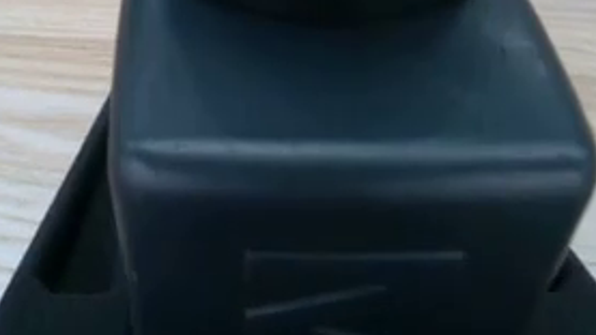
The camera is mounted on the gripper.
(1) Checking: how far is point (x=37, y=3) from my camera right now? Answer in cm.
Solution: 26.4
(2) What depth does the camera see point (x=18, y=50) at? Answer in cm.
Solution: 24.2
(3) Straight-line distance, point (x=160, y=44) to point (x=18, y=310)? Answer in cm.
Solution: 3.5
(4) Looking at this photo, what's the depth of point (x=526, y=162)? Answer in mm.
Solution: 55
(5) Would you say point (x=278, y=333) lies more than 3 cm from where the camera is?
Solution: Yes.
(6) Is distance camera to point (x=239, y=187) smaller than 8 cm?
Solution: Yes.
